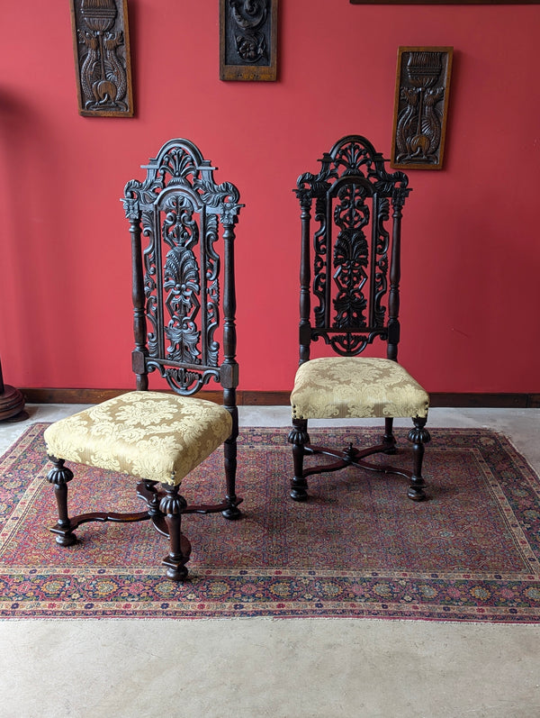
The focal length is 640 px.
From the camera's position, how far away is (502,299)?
3637 mm

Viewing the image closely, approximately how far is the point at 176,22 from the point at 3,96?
3.26ft

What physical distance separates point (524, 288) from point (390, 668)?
2.46 meters

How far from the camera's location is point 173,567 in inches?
85.7

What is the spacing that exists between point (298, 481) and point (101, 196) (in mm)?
1900

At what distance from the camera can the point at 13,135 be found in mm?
3434

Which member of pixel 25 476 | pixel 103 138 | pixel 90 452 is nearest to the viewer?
pixel 90 452

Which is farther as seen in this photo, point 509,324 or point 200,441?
point 509,324

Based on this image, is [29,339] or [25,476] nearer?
[25,476]

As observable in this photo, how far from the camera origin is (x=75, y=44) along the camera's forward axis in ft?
10.7

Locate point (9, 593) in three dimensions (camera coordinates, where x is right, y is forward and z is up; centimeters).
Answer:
(-85, 211, -77)

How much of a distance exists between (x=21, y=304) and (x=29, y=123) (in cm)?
98

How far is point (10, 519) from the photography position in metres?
2.54

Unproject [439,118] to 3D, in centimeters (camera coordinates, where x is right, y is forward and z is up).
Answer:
(88, 335, 125)

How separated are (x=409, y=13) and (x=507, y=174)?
966 mm

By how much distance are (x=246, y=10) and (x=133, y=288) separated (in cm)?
168

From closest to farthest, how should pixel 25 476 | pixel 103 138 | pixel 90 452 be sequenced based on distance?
pixel 90 452
pixel 25 476
pixel 103 138

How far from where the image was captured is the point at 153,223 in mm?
2424

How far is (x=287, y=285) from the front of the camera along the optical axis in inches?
142

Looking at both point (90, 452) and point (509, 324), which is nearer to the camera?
point (90, 452)

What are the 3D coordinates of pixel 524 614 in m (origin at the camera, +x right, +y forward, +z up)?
(0.80, 2.02, -0.80)

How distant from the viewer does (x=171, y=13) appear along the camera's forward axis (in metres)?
3.25

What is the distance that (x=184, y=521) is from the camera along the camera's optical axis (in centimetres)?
254
